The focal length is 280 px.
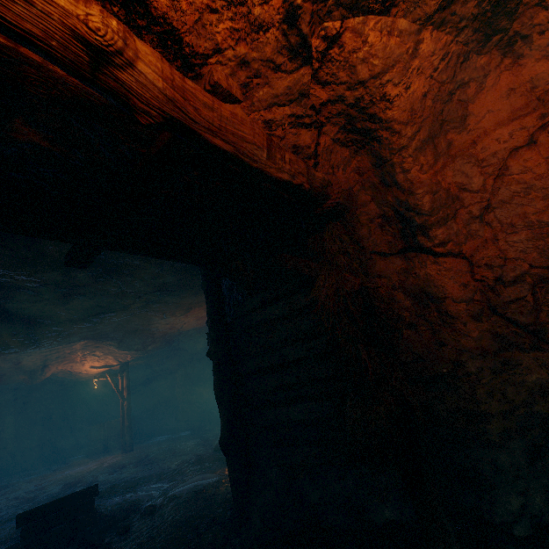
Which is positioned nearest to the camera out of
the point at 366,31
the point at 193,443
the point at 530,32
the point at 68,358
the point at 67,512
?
the point at 366,31

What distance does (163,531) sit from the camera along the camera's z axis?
14.6 ft

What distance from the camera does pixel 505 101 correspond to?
2.95m

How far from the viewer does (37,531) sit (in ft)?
15.5

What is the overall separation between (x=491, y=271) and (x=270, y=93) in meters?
2.92

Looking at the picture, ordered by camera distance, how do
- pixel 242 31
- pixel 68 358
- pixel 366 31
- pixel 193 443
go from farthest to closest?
pixel 68 358
pixel 193 443
pixel 366 31
pixel 242 31

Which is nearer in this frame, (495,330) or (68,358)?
(495,330)

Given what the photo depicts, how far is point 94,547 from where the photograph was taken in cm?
458

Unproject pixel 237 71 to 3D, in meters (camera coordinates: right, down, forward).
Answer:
(-0.33, -1.80, 2.49)

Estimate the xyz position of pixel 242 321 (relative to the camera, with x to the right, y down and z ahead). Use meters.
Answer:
(-0.55, 0.81, 4.91)

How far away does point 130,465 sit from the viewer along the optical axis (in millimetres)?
11559

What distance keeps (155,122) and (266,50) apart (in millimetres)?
1283

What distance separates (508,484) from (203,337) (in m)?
15.5

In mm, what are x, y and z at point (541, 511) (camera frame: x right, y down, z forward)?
(2634, 2338, 2762)

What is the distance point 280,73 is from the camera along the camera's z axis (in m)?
2.57

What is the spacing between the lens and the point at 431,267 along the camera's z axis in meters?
3.16

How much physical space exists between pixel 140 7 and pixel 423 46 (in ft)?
7.92

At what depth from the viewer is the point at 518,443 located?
292 cm

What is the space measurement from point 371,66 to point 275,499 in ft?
17.3

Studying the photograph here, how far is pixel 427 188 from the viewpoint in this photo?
10.0 feet

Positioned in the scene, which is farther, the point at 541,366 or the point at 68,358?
the point at 68,358

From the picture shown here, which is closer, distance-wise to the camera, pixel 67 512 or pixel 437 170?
pixel 437 170

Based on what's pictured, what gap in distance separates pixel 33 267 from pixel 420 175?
6.57 metres
